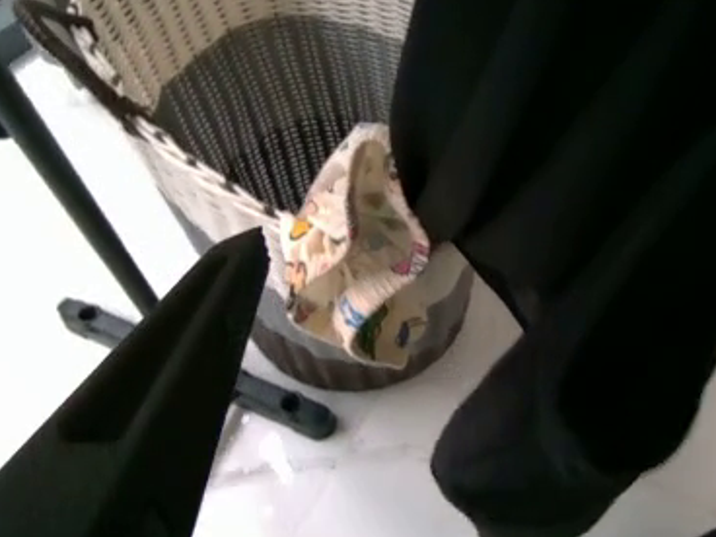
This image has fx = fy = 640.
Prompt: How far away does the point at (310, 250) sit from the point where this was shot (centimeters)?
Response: 41.9 cm

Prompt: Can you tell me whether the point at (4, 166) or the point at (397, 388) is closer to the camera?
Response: The point at (397, 388)

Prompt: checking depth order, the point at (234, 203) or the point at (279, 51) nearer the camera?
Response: The point at (234, 203)

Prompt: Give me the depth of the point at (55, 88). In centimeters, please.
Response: 129.5 cm

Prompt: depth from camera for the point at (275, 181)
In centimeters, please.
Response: 85.9 cm

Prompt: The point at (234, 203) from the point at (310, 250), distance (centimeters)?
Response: 8.5 cm

